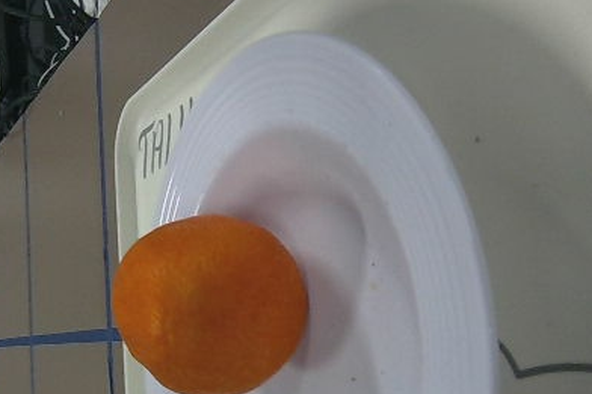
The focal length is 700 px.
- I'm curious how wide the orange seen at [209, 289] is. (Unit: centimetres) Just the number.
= 7
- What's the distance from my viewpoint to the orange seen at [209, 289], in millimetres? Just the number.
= 257
